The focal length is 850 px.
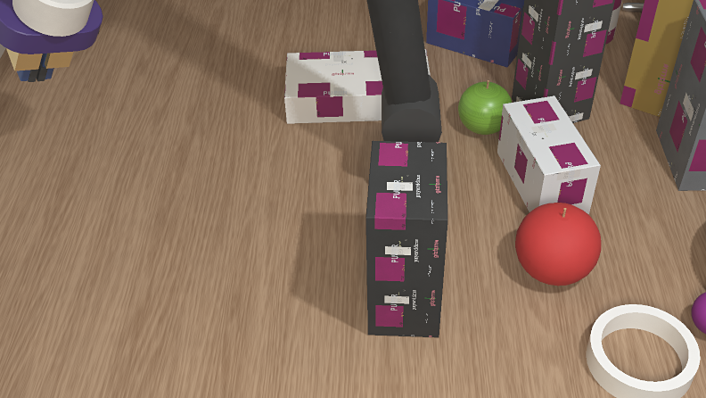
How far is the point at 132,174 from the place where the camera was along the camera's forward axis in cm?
97.8

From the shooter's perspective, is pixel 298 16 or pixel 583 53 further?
pixel 298 16

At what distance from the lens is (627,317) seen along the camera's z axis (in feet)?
2.596

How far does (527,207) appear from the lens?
92.2 centimetres

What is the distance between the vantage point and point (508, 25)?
1.070m

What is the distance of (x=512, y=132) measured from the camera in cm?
92.8

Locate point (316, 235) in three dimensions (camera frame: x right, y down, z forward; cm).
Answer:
(-3.9, 3.8, 90.2)

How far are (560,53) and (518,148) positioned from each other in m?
0.121

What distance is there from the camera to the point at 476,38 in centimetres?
110.8

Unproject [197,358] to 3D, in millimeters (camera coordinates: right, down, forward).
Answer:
(-144, 147, 791)

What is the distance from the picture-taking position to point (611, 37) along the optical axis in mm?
1135

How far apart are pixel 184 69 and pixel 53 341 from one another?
443mm

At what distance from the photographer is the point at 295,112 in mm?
1026

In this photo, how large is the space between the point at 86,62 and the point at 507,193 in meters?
0.590

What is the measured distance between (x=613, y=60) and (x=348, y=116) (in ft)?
1.208

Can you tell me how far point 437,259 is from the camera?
72.5 centimetres

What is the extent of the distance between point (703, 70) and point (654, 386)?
336 mm

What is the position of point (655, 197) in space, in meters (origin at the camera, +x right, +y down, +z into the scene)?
(0.332, -0.001, 0.931)

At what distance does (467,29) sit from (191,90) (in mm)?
365
